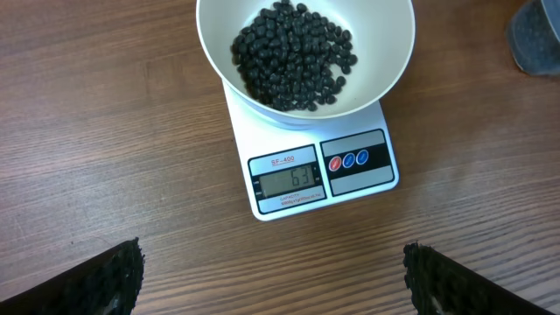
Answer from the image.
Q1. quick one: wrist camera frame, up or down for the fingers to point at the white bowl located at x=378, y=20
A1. up

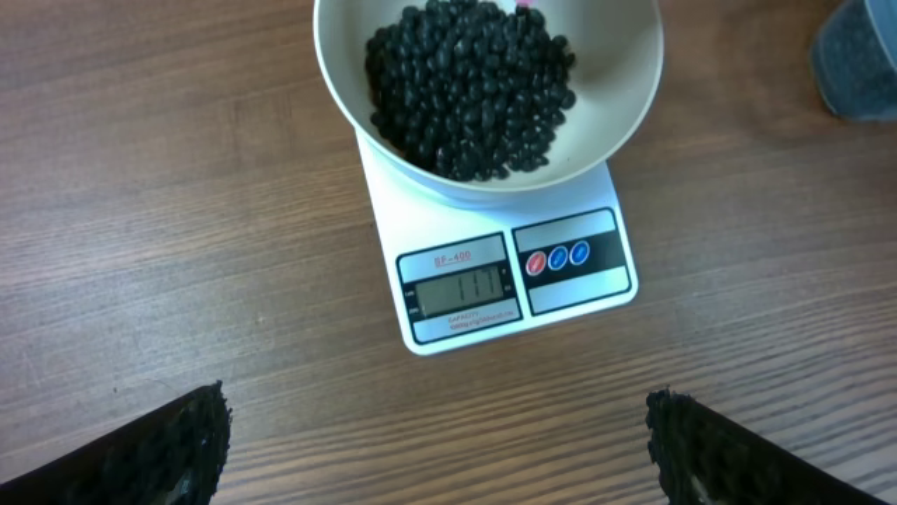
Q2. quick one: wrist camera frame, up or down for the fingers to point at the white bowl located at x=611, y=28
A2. up

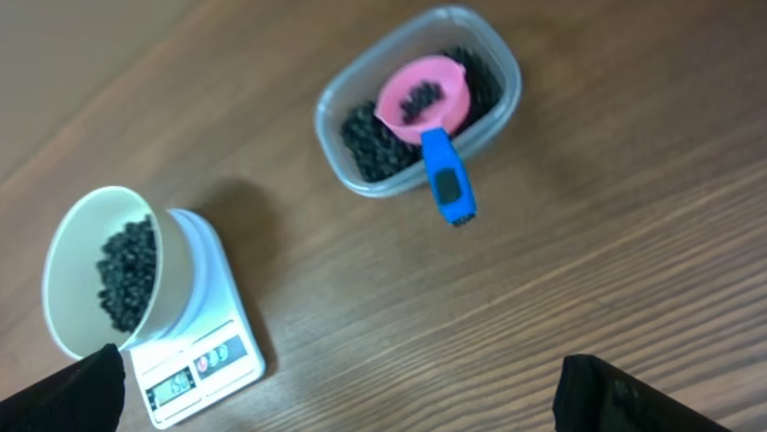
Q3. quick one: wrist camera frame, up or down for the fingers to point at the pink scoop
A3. up

